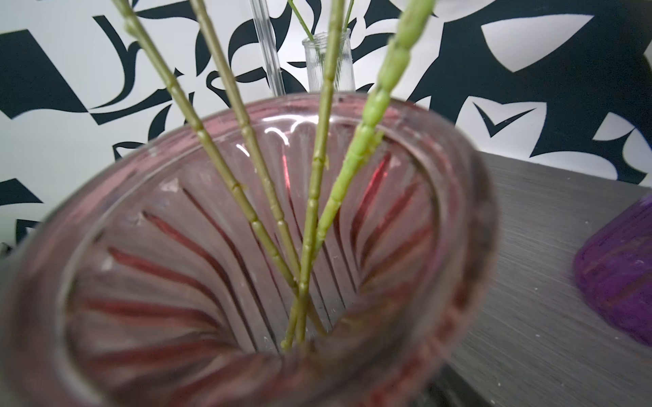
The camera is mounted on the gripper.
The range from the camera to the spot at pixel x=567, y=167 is 349 millimeters.
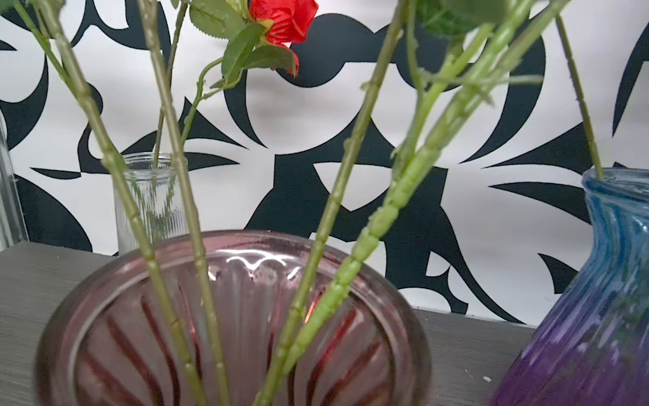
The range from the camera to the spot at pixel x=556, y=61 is 428 millimeters.
